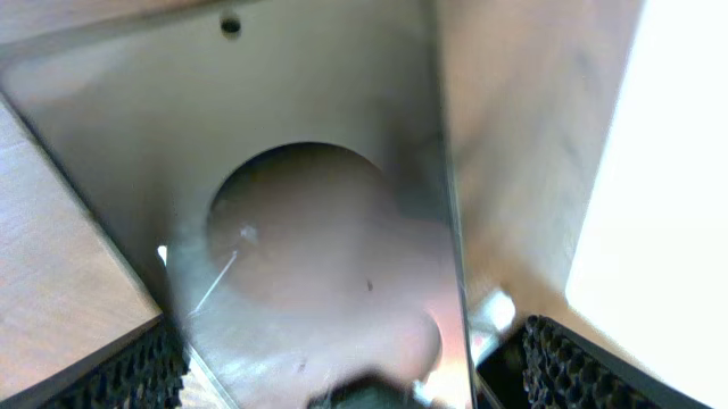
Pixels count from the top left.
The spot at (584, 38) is 0.0 cm above the table.
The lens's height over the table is 16.4 cm.
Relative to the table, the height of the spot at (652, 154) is 2.4 cm.
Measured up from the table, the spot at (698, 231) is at 10.7 cm.
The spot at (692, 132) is 5.0 cm above the table.
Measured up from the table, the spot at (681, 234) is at 9.5 cm.
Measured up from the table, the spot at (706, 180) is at 8.4 cm.
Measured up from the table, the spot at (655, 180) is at 3.9 cm.
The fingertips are 12.4 cm off the table.
